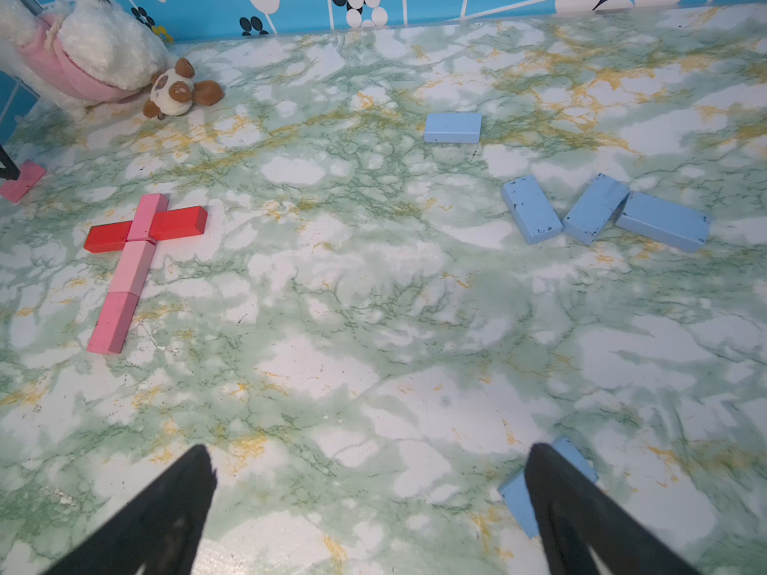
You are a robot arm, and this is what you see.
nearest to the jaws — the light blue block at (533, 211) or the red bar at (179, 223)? the light blue block
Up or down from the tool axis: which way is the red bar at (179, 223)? down
